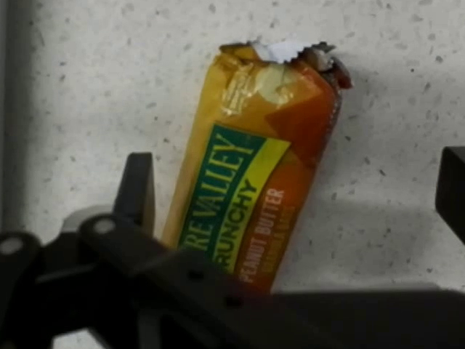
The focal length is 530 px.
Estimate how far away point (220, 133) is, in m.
0.163
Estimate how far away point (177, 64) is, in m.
0.177
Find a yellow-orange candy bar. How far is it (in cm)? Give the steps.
Location: (274, 85)
Opposite edges: (192, 127), (313, 175)
Size in pixels = sqrt((313 - 192)^2 + (175 - 127)^2) = 130 px
Physical size ≈ 4.1 cm
Depth = focal length * physical size / size in pixels = 530 * 4.1 / 130 = 16.7 cm
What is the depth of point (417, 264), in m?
0.216
